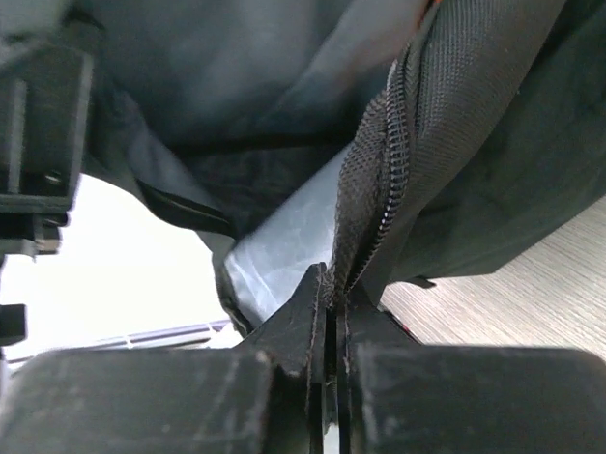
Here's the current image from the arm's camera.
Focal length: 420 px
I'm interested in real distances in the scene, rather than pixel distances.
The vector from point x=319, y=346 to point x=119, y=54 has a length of 207 millimetres.
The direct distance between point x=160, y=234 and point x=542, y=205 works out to 605 millimetres.
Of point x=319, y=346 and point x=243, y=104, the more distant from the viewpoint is point x=243, y=104.
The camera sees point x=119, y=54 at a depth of 224 millimetres.
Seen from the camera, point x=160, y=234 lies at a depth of 703 millimetres.
